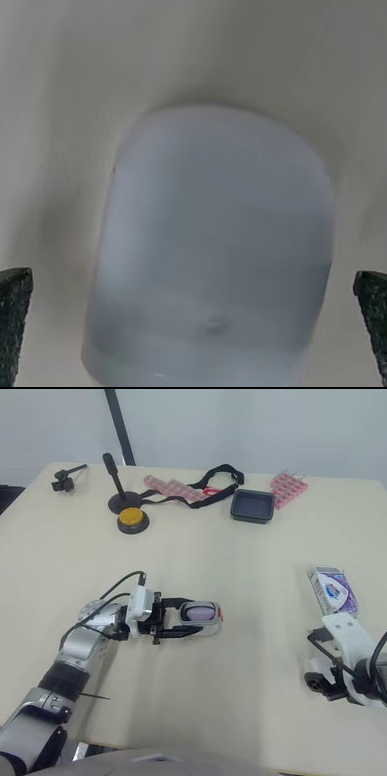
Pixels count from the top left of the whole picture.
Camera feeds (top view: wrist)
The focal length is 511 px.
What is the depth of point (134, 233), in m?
0.09
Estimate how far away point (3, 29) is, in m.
0.10
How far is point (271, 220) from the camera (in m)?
0.09
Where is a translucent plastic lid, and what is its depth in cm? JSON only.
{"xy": [211, 267], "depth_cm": 8.6}
